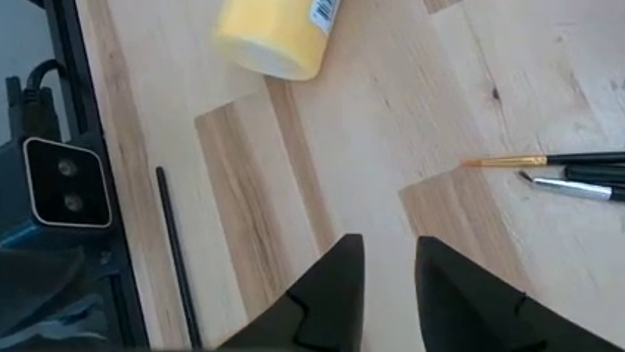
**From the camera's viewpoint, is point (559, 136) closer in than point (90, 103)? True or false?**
True.

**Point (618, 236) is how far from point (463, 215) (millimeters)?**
Somewhere around 62 mm.

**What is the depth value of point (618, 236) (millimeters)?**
It's roughly 185 mm from the lens.

